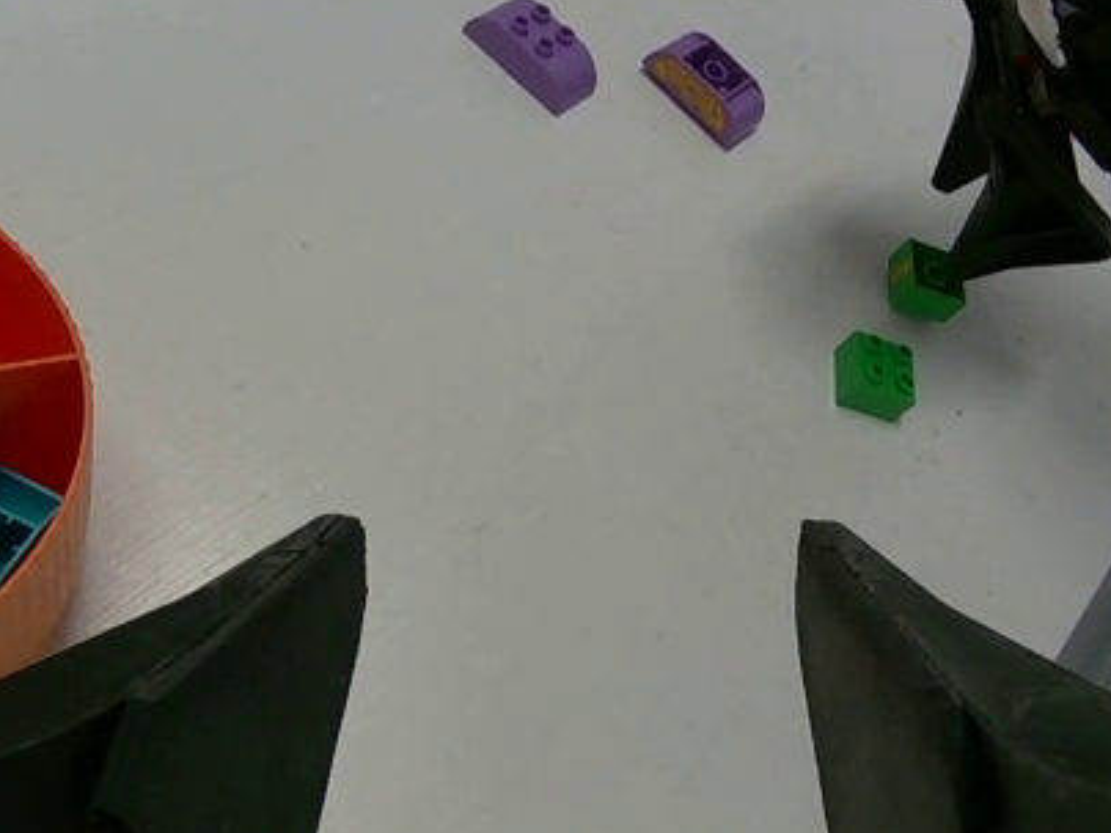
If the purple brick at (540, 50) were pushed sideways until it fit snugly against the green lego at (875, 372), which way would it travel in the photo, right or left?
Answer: right
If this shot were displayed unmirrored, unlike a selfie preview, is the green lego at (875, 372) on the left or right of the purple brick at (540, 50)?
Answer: right
